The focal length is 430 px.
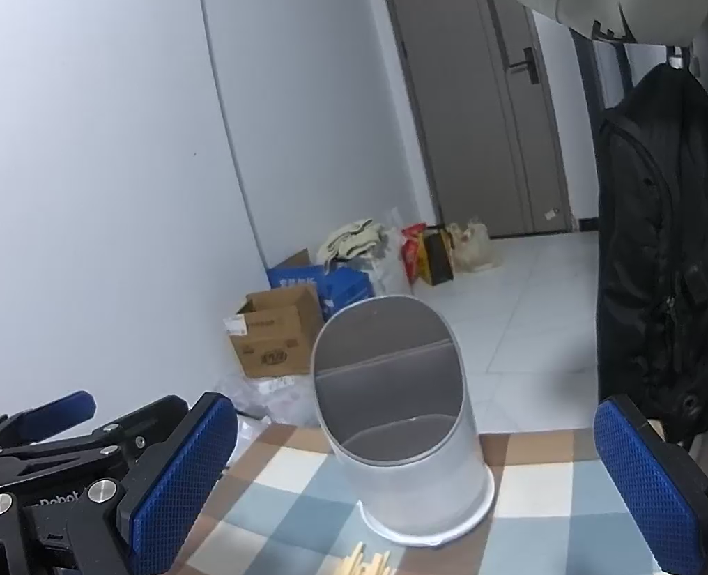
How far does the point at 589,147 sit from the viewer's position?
6.643 feet

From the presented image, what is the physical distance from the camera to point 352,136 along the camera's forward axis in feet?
6.764

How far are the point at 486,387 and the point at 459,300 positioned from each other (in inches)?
26.78

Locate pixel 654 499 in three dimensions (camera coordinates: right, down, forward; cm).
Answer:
(6.0, 4.5, 6.4)

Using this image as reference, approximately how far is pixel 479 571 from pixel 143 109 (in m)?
1.330

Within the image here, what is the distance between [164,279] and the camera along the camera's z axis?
117.1 centimetres

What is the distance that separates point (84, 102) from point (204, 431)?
121.3 cm

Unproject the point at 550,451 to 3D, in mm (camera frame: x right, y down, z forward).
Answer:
(176, 155, 345)

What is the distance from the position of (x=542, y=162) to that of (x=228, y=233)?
179.4 cm

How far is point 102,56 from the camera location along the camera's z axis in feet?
3.101

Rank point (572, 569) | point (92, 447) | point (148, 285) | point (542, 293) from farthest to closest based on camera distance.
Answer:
point (542, 293), point (148, 285), point (572, 569), point (92, 447)

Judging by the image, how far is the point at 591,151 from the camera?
79.81 inches

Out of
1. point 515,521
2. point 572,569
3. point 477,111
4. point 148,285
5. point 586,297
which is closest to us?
point 572,569

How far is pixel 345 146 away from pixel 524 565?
1.994 metres

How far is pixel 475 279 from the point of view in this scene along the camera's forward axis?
6.504 feet

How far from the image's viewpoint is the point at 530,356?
124.4cm

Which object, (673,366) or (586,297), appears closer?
(673,366)

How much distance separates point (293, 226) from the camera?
167.5 cm

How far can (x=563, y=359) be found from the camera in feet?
3.817

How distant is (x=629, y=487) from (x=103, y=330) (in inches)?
46.22

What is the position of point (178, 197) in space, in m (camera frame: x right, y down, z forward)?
(-0.547, -0.266, 1.218)

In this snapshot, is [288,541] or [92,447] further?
[288,541]

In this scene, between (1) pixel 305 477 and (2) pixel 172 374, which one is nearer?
(1) pixel 305 477
